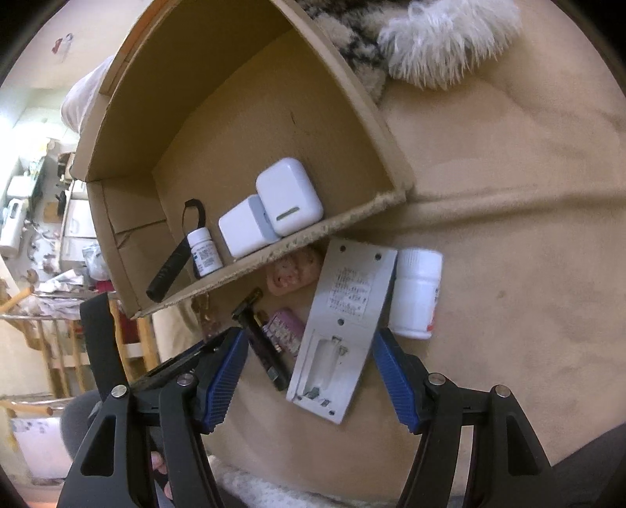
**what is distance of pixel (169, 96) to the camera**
14.9 cm

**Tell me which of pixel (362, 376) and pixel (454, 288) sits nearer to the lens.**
Pixel (454, 288)

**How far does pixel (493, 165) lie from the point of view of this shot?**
10.4 cm

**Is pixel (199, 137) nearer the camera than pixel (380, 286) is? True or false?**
False

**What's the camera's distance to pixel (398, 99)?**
13.4 cm

